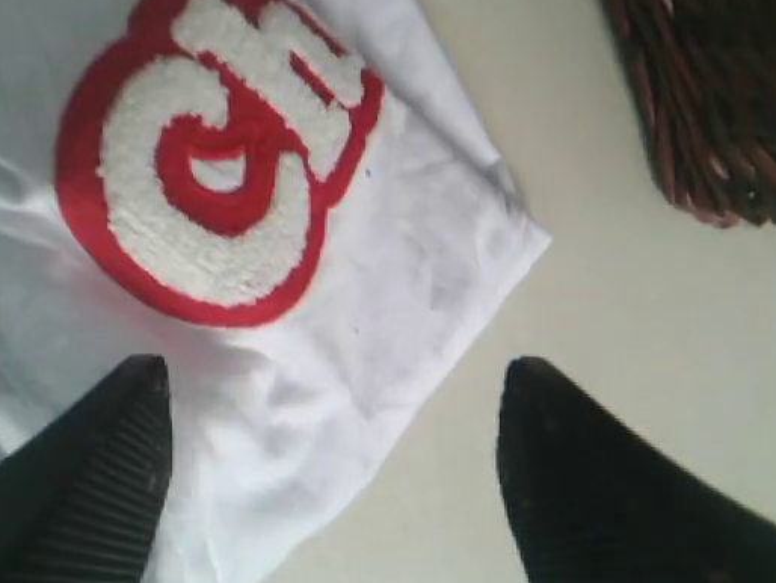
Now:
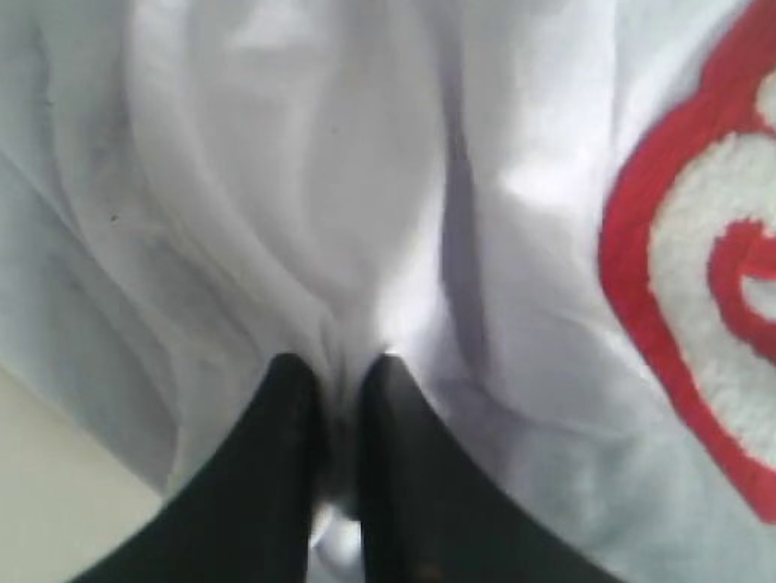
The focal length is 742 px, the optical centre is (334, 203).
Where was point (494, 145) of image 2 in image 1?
out of view
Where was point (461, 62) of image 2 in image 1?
out of view
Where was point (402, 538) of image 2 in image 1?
on the gripper
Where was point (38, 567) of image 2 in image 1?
out of view
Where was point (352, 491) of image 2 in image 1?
on the gripper
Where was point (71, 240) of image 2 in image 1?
out of view
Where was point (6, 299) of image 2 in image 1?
out of view
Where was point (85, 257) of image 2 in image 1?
out of view
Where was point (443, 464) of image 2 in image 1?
on the gripper
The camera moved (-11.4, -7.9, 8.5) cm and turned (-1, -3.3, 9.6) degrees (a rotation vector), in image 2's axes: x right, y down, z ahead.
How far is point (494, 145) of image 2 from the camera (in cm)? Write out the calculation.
In image 1: out of view, so can't triangulate
Estimated depth ≈ 14.0 cm
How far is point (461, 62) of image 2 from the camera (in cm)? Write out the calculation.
In image 1: out of view, so can't triangulate
Estimated depth ≈ 14.2 cm
